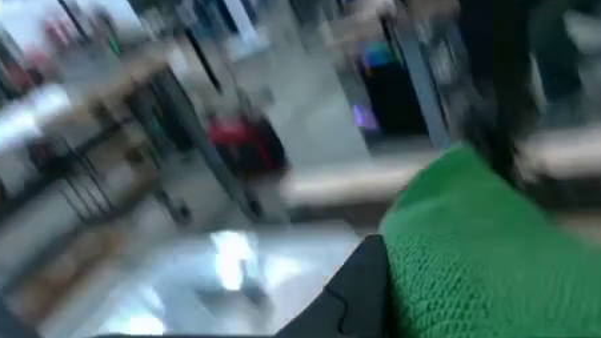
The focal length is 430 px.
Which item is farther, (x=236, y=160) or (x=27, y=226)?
(x=236, y=160)

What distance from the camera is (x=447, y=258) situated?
3.30 inches

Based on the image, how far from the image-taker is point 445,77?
7.326 feet

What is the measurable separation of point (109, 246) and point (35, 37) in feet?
8.21

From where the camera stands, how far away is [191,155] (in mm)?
2818

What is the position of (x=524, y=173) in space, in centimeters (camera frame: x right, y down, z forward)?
(29.6, 0.6, 54.3)

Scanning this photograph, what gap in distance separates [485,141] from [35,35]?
417.3 cm

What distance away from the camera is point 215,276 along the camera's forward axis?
0.42m

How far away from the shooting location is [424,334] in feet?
0.22

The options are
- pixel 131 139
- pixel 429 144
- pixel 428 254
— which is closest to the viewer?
pixel 428 254

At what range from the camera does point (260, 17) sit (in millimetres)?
3770

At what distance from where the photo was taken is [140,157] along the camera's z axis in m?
2.77

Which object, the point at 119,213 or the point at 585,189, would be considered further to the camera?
the point at 119,213

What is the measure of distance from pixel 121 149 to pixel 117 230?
0.62 meters

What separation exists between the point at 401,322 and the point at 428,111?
2347 millimetres

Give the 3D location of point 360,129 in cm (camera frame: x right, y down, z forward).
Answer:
(38.9, -25.1, 275.6)

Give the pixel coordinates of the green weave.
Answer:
(517, 274)

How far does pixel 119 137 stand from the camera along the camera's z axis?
2691 millimetres
